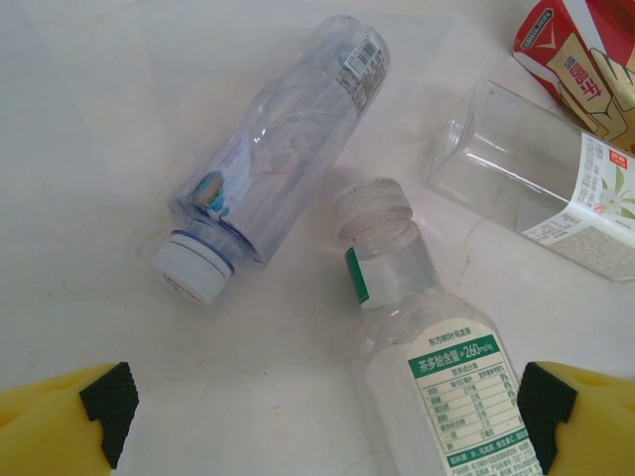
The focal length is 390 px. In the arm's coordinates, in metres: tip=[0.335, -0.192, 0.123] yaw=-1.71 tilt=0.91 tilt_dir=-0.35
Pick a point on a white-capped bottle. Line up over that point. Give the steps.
White-capped bottle: at (435, 377)
Going straight down, the gripper lands at: (268, 400)
Error right in the picture ≈ 0.054 m
Error up in the picture ≈ 0.006 m
Picture right, in the arm's axes = (cos(yaw), sin(yaw)) = (cos(-1.71), sin(-1.71)) = (-0.139, -0.990)
Picture up, in the arm's axes = (-sin(yaw), cos(yaw)) = (0.990, -0.139)
Move = error right · picture right + error up · picture up = 0.054 · (-0.139, -0.990) + 0.006 · (0.990, -0.139) = (-0.002, -0.054) m
Target = tip + move = (0.335, -0.192) + (-0.002, -0.054) = (0.333, -0.246) m
Distance to move = √((-0.002)² + (-0.054)²) = 0.054 m
Lined up already (within 0.02 m)? 0.054 ≥ 0.02, so no
